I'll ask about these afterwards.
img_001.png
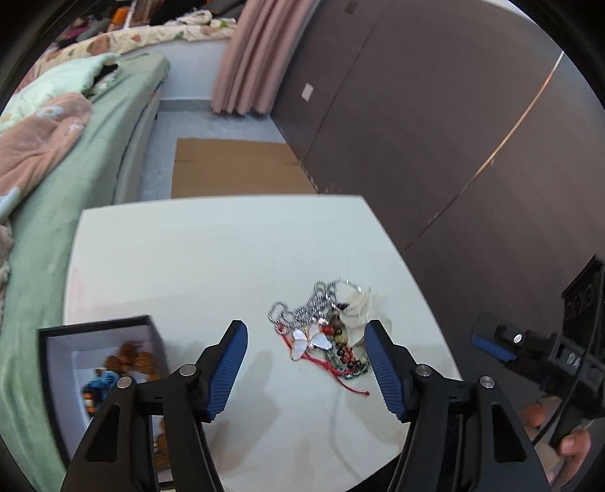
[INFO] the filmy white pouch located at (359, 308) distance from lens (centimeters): 26.0
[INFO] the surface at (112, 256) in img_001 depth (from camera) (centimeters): 18.2
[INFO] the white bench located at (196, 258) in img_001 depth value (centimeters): 22.4
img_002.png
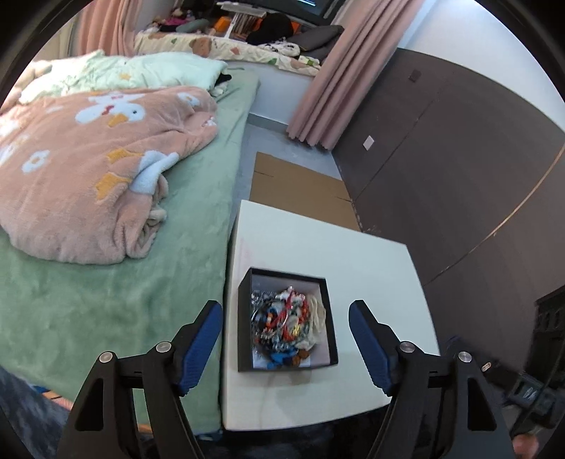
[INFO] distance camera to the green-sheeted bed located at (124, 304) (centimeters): 20.7
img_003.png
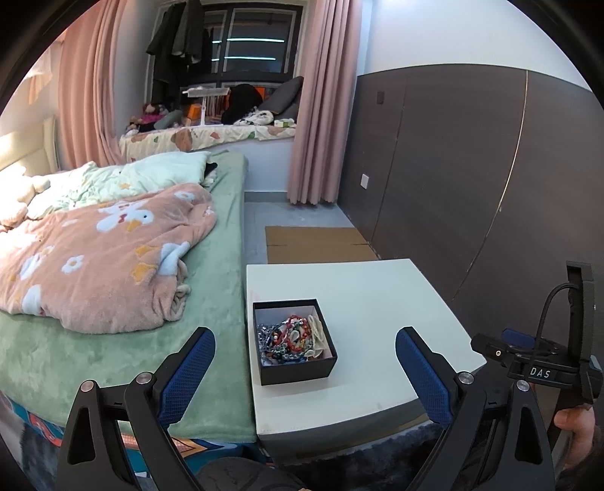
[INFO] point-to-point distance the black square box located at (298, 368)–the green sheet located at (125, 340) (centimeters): 30.5
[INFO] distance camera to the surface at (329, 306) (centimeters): 44.7
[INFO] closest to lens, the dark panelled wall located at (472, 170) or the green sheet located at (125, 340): green sheet
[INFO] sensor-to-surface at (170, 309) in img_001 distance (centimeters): 18.5
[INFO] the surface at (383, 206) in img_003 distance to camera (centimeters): 132.2
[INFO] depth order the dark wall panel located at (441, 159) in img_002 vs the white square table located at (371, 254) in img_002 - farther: dark wall panel
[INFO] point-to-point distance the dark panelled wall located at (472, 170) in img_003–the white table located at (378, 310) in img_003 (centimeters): 70.0
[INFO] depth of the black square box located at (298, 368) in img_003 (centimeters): 28.4
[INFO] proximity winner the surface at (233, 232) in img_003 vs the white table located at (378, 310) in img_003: white table located at (378, 310) in img_003
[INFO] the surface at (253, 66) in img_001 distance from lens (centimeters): 100.8
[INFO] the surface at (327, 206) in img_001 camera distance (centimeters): 34.8
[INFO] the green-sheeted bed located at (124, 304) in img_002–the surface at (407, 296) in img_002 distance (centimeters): 51.5
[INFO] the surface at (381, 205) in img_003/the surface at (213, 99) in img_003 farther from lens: surface at (213, 99) in img_003
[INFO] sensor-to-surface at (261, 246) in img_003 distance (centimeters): 138.2
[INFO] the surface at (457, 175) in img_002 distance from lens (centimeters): 66.3
